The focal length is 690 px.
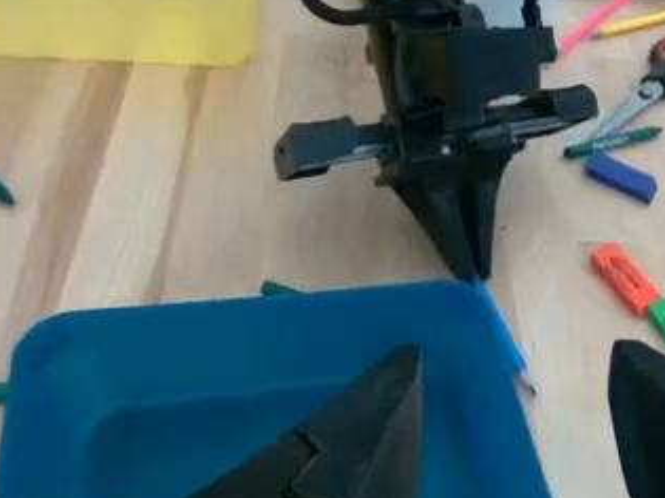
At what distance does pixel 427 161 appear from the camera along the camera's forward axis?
357mm

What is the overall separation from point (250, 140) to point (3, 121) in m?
0.14

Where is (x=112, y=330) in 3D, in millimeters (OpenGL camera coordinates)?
(-86, -33, -292)

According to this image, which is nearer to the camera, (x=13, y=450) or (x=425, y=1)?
(x=13, y=450)

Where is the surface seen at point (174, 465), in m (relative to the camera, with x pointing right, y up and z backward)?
(-0.066, -0.093, -0.308)

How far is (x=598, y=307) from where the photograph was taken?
1.221 feet

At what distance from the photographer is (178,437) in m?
0.32

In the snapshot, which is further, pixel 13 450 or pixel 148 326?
pixel 148 326

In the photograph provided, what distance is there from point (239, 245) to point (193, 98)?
0.12 metres

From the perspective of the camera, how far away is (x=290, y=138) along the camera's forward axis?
342 mm

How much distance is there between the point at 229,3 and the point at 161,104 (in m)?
0.08

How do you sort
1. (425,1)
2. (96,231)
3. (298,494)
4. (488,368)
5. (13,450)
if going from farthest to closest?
(96,231) > (425,1) > (488,368) > (13,450) > (298,494)

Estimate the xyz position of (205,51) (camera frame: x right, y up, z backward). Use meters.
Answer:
(-0.081, 0.131, -0.472)

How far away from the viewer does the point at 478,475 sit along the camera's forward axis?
12.14 inches

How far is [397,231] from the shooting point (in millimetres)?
399

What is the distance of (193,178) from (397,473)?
0.35 meters

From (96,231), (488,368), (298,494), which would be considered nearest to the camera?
(298,494)

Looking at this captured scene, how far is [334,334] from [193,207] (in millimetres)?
135

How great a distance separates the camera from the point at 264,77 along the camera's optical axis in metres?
0.48

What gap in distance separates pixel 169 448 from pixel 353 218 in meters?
0.16

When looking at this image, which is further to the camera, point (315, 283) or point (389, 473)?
point (315, 283)

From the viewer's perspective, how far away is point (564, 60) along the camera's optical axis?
518mm

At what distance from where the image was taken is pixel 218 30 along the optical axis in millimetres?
459
